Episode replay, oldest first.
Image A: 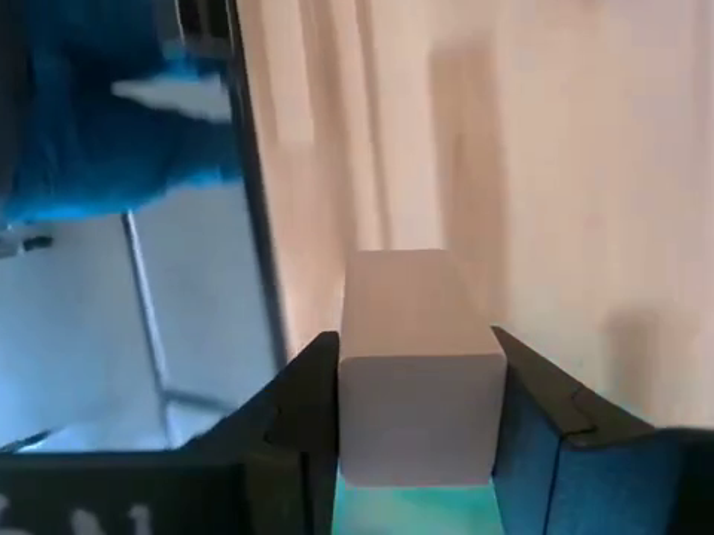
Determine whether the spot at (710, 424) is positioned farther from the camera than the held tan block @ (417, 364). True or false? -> true
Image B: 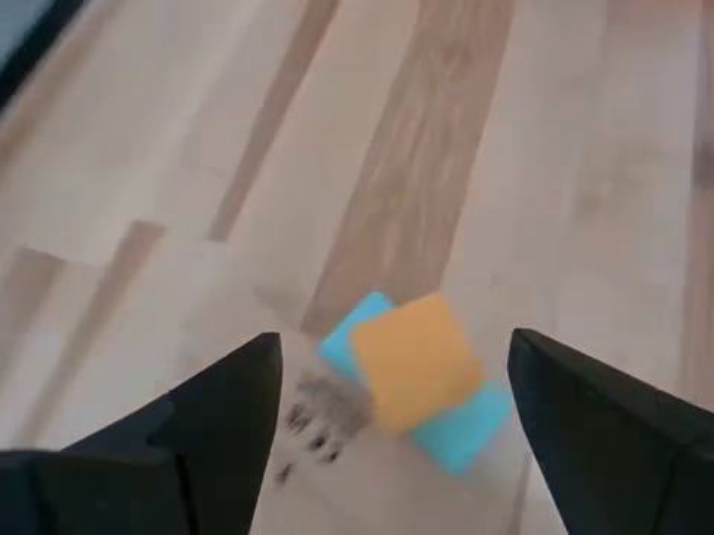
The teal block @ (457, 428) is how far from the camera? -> 154 millimetres
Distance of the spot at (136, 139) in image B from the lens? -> 232 millimetres
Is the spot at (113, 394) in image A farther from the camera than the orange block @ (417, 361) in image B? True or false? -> true
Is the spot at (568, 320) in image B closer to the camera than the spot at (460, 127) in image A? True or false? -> true
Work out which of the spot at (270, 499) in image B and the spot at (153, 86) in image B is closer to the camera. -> the spot at (270, 499) in image B
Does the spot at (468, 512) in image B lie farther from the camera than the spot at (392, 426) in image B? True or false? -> true
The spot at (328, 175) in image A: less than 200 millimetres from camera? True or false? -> false
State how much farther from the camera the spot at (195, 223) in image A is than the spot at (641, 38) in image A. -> 1371 millimetres
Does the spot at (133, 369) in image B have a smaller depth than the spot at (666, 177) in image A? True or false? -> true
